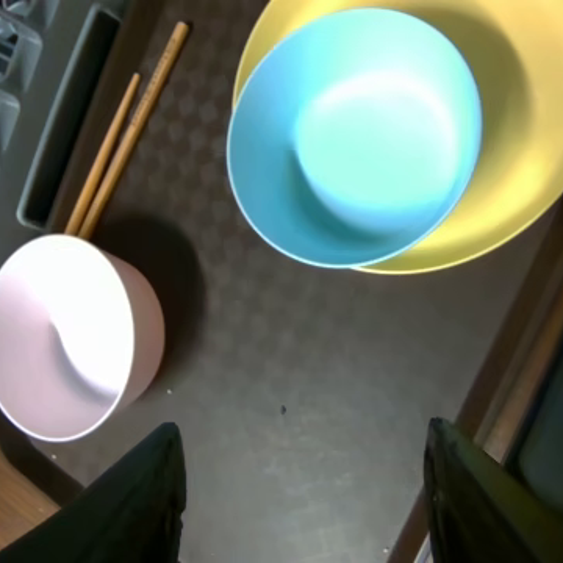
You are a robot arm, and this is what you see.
1. Based on the wrist camera, what up or down move of the end effector aligns it with the plate seen at (534, 44) in centimeters? Format: JSON Use signs: + is up.
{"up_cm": 7.3}
2. If the gripper were to line up with the white bowl seen at (71, 341), would it shift left or right? Format: JSON
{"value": "left"}
3. Where does the plate seen at (534, 44) sit laterally compared with the fingertips in centimeters? Format: JSON Positive means right.
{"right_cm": 11.4}
4. Along the gripper's pointing direction, how far is the fingertip plane from the white bowl seen at (71, 341) in centimeters? Format: JSON
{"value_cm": 22.4}
5. Is the plate seen at (534, 44) beyond where the jaws end up after a 10 centimeters advance along their pointing direction? Format: JSON
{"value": true}
